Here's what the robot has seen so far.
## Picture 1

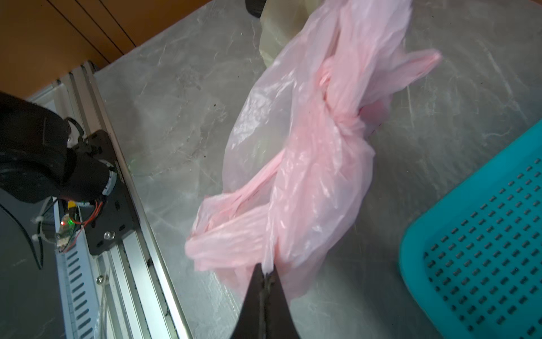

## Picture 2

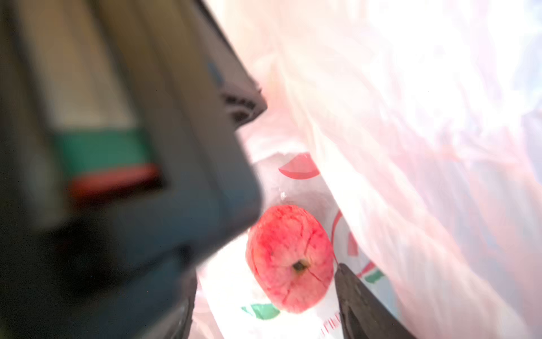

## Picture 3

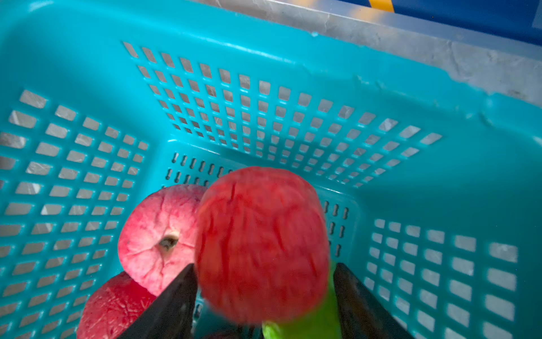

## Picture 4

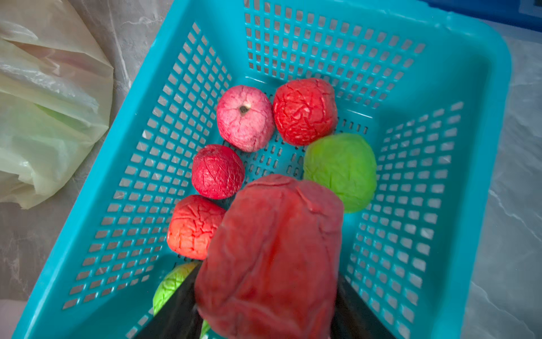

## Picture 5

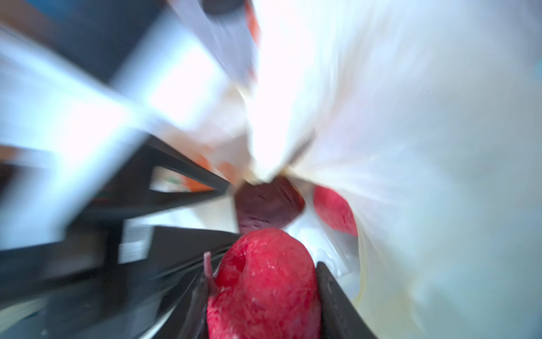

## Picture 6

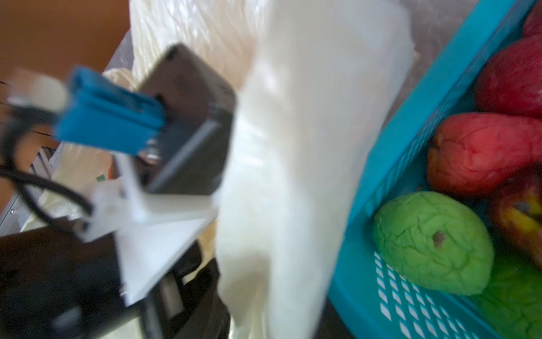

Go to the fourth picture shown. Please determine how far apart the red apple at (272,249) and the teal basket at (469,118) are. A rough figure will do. 166mm
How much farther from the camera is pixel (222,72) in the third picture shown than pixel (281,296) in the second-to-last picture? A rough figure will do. 34mm
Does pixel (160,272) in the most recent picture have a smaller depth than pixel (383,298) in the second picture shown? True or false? true
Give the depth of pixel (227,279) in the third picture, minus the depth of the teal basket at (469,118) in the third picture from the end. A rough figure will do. -55mm
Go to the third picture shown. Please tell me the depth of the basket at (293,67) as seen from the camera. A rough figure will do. 81mm
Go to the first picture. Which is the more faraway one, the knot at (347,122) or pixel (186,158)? pixel (186,158)
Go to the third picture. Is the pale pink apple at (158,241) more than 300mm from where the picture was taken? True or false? false
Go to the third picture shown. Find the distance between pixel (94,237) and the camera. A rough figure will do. 162mm
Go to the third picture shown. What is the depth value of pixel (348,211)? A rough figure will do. 176mm
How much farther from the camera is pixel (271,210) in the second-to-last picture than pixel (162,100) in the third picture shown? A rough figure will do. 36mm
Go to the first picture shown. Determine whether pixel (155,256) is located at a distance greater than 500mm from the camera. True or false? false
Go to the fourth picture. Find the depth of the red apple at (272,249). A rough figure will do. 75mm
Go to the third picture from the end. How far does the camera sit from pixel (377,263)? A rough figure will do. 166mm
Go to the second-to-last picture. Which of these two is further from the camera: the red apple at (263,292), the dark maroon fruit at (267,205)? the dark maroon fruit
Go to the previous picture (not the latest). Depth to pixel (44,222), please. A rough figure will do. 71mm
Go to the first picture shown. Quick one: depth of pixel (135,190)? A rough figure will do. 302mm
